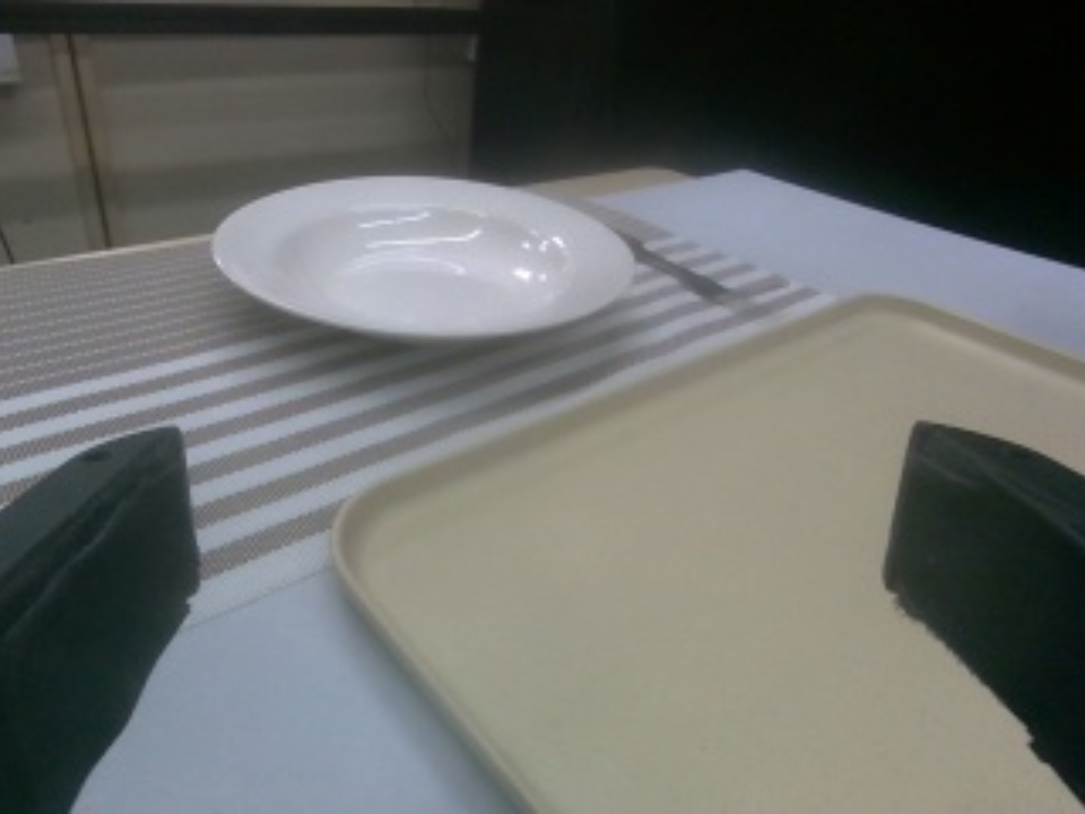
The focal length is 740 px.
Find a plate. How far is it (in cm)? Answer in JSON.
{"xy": [422, 256], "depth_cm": 43.3}
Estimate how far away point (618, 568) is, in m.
0.236
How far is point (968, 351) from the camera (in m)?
0.390
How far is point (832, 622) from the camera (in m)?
0.224
